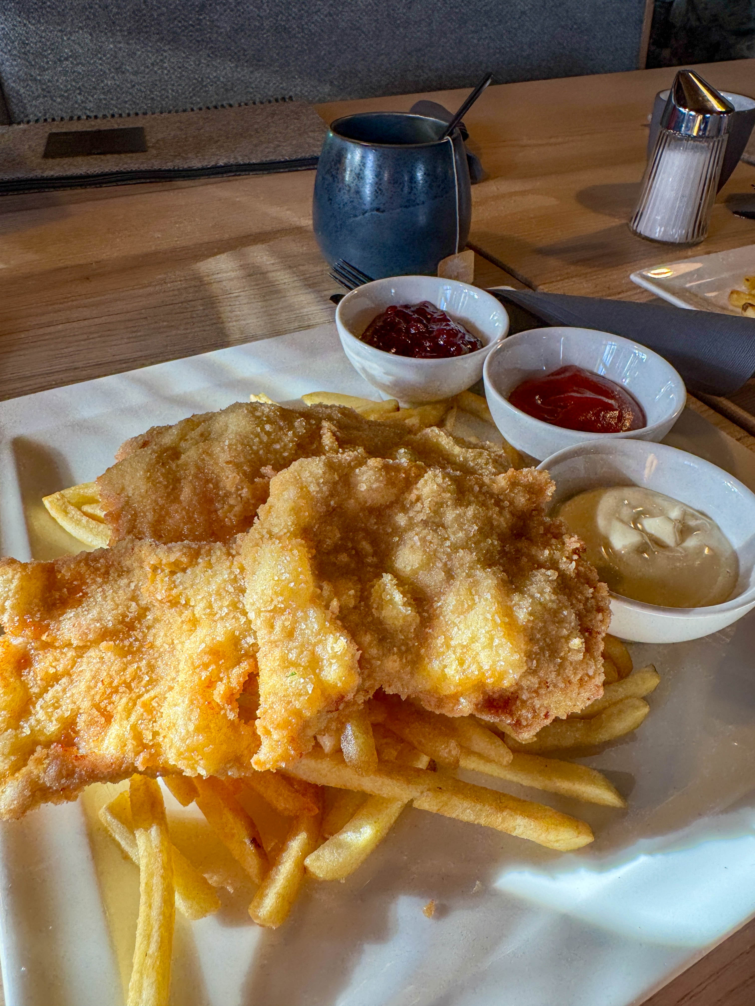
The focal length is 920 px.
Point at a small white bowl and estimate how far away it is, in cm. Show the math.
Location: (589, 357)
Opposite edges: (486, 383), (683, 383)
Span in the image = 683 − 486 = 197 px
Actual span ≈ 9.3 cm
Distance from the camera = focal length × actual span ÷ span in the image = 920 × 9.3 ÷ 197 = 43.4 cm
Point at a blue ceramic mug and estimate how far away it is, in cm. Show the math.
Location: (391, 194)
Opposite edges: (381, 112), (401, 275)
Span in the image = √((401 − 381)² + (275 − 112)²) = 164 px
Actual span ≈ 8.8 cm
Distance from the camera = focal length × actual span ÷ span in the image = 920 × 8.8 ÷ 164 = 49.4 cm
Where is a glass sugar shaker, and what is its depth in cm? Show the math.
Location: (683, 164)
Opposite edges: (665, 240), (702, 77)
Span in the image = √((702 − 665)² + (240 − 77)²) = 167 px
Actual span ≈ 10.1 cm
Distance from the camera = focal length × actual span ÷ span in the image = 920 × 10.1 ÷ 167 = 55.6 cm
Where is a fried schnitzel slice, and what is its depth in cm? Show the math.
Location: (245, 463)
Opposite edges: (100, 493), (501, 448)
Span in the image = √((501 − 100)² + (493 − 448)²) = 404 px
Actual span ≈ 15.3 cm
Distance from the camera = focal length × actual span ÷ span in the image = 920 × 15.3 ÷ 404 = 34.8 cm
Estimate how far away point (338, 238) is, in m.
0.508
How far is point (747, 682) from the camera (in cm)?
35.6
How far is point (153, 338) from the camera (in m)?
0.497
